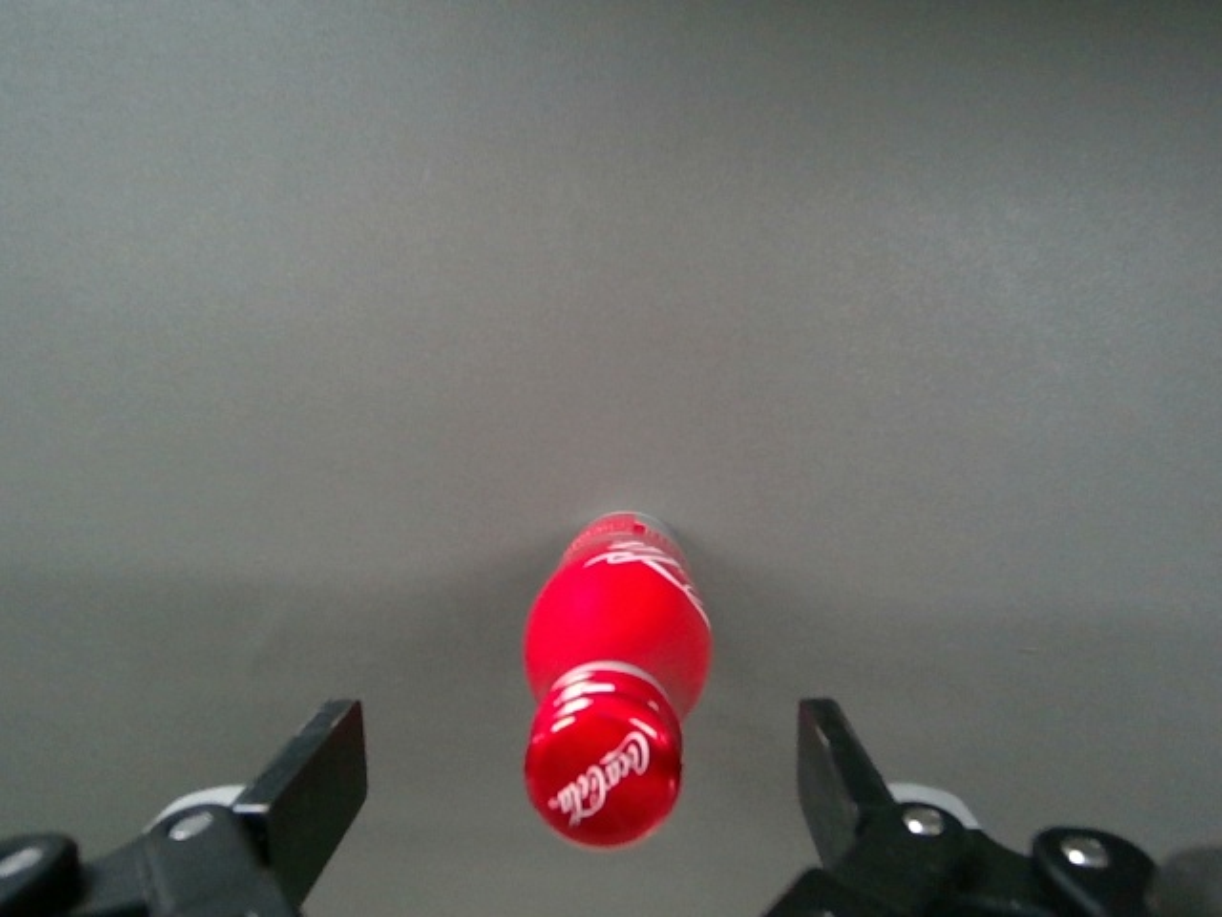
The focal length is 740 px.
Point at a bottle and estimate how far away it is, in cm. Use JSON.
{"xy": [617, 625], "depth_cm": 17.5}
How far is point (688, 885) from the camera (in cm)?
31.7
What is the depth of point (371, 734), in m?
0.316
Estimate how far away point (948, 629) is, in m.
0.314
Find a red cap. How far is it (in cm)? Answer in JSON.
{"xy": [604, 753], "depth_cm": 13.9}
